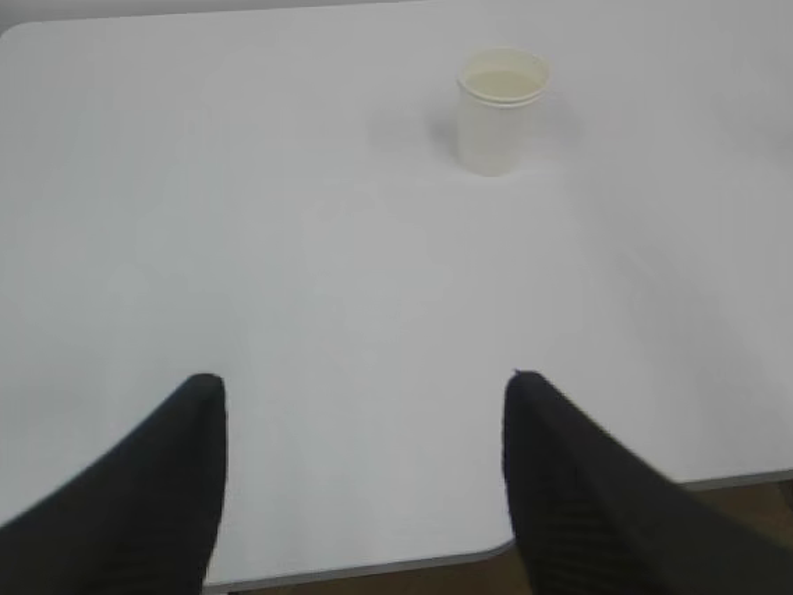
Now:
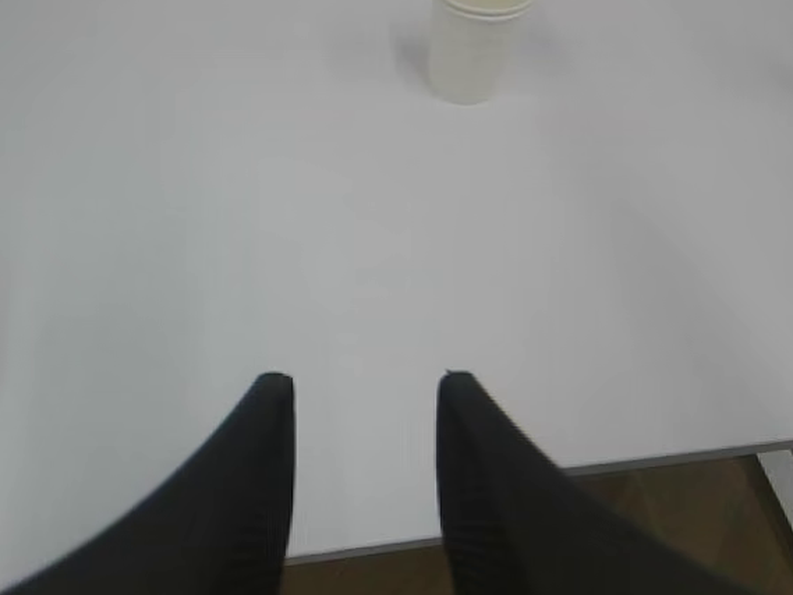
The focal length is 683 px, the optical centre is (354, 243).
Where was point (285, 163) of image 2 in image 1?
[338, 235]
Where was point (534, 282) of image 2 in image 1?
[560, 330]
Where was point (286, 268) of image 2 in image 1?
[343, 325]
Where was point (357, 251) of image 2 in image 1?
[404, 308]
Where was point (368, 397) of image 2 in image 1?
[419, 434]
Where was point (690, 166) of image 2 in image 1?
[698, 222]
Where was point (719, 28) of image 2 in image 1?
[722, 95]
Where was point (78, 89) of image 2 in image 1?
[163, 181]
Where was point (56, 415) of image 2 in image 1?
hidden
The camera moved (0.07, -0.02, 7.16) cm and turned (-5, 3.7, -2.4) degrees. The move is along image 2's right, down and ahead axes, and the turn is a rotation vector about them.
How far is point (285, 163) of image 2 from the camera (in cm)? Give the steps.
In image 1: (338, 235)
Lens distortion: small
Corrected for the turn = (338, 235) rotated by (5, -3.7, 2.4) degrees = (295, 173)
Disparity in x = 295 - 285 = 10 px
Pixels from centre = 295 - 354 = -59 px
Depth = (focal length × move right - pixels from centre × move ahead) / disparity = (683 × 0.07 - (-59) × 7.16) / 10 = (47.81 - (-422.44)) / 10 = 470.25 / 10 = 47.0 cm
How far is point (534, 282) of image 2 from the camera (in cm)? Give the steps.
In image 1: (560, 330)
Lens distortion: small
Corrected for the turn = (560, 330) rotated by (5, -3.7, 2.4) degrees = (509, 276)
Disparity in x = 509 - 534 = -25 px
Pixels from centre = 509 - 354 = 155 px
Depth = (focal length × move right - pixels from centre × move ahead) / disparity = (683 × 0.07 - 155 × 7.16) / (-25) = (47.81 - 1109.8) / (-25) = -1061.99 / (-25) = 42.5 cm
